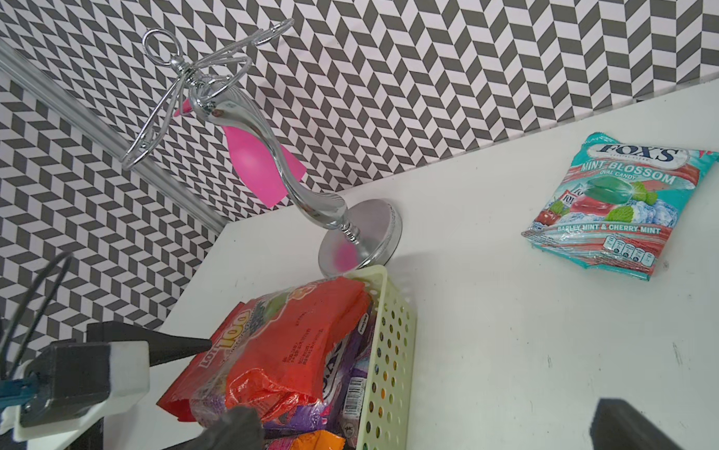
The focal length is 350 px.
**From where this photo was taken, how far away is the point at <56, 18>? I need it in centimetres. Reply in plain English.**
Estimated at 61.0cm.

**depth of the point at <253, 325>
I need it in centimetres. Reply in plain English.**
It's 37.8cm away.

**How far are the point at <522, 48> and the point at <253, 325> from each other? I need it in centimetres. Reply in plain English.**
It comes to 43.6cm.

